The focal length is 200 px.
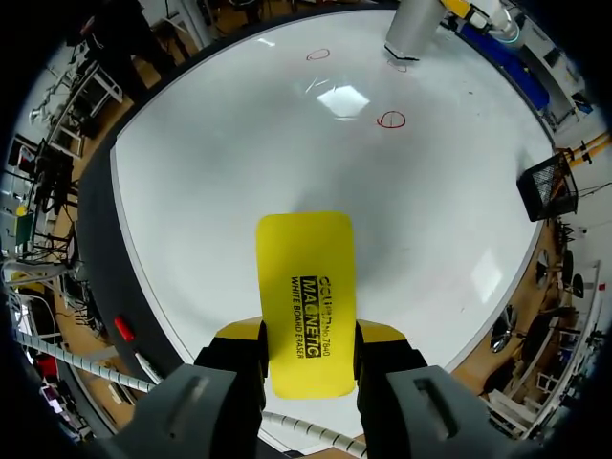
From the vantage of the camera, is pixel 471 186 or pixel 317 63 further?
pixel 317 63

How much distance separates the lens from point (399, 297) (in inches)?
6.49

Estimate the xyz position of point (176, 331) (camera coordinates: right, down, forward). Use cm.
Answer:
(-14.7, 10.6, 16.6)

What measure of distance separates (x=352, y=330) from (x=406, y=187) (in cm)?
14.7

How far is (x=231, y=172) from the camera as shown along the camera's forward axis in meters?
0.185

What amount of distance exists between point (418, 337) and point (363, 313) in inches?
2.63

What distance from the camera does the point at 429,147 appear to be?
18.3cm

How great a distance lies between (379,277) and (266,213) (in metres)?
0.116

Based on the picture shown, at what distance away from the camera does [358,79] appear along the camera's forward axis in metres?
0.198

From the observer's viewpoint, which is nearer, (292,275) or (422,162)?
(292,275)

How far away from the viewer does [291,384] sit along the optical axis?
0.084m

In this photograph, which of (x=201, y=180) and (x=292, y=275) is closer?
(x=292, y=275)

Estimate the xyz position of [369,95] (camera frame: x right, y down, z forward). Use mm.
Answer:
(71, -168, 194)

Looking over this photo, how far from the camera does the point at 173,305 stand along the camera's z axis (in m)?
0.169

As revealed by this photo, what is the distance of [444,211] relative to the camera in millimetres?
173

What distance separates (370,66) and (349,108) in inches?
4.15

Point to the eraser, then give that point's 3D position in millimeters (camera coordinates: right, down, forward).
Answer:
[307, 288], at (-2, 25, 93)

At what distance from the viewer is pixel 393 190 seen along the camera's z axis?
177 millimetres
